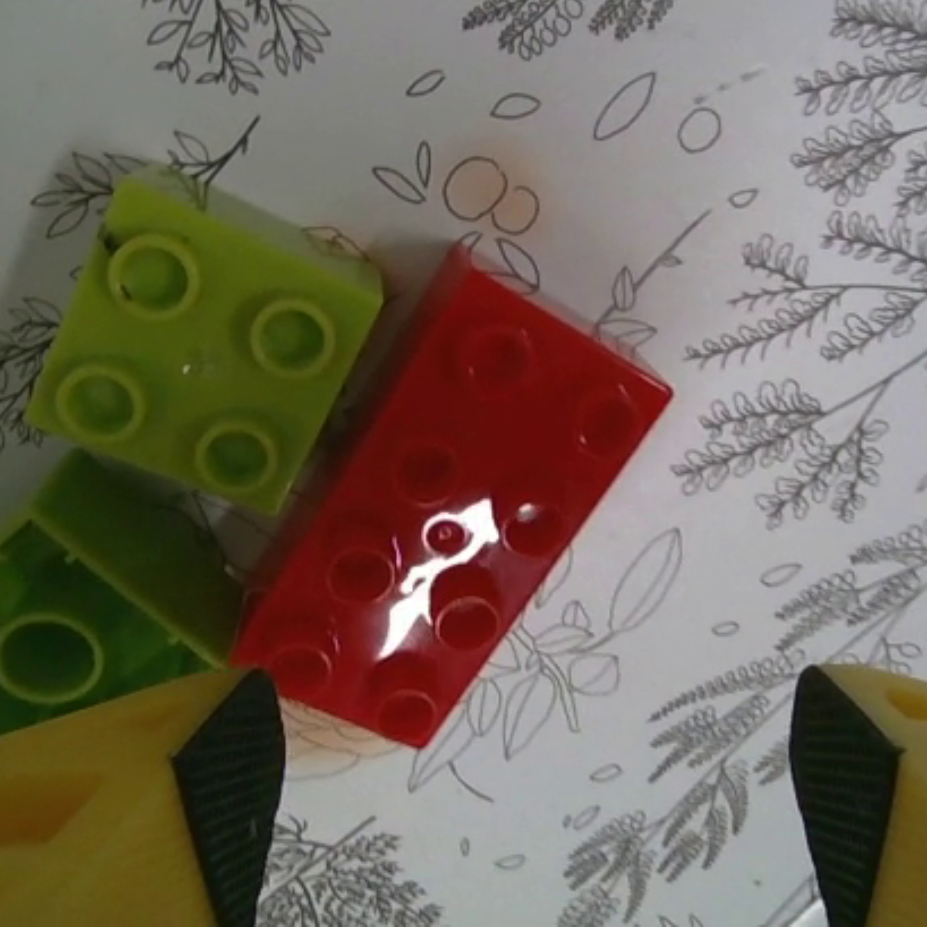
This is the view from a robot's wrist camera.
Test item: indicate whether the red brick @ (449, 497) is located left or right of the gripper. Left
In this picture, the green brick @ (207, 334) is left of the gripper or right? Left
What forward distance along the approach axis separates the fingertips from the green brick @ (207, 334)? 24 millimeters
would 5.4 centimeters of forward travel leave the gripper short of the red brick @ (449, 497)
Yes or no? No
